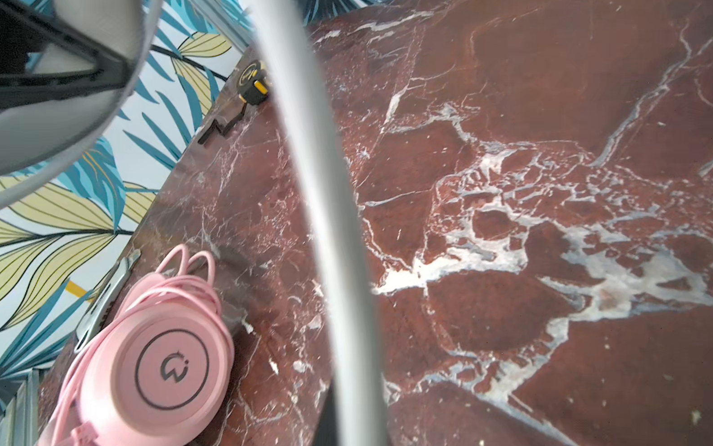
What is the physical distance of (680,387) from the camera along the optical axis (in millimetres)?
133

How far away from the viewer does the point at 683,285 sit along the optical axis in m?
0.144

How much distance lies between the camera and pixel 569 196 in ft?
0.599

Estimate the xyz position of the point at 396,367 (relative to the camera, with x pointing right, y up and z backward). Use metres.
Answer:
(0.025, -0.086, -0.200)

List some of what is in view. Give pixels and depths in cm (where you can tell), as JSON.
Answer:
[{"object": "thin white cable", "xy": [331, 223]}, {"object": "pink headphones", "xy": [158, 364], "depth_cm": 22.5}]

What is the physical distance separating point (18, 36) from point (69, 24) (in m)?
0.024

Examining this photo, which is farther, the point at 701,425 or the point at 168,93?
the point at 168,93

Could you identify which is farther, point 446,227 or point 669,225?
point 446,227

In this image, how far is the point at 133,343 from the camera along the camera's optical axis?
0.218 m

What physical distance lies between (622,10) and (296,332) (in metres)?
0.325

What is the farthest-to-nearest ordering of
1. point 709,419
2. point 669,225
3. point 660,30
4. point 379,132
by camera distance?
point 379,132 → point 660,30 → point 669,225 → point 709,419

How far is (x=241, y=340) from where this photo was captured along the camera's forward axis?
0.941 ft

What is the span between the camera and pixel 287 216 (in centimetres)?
32.3

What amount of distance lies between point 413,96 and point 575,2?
0.444 ft

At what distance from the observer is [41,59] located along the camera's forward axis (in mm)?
153

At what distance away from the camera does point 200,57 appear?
634mm

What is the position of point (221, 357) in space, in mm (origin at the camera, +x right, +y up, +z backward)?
(-114, -105, -259)

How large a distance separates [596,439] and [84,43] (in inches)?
12.20
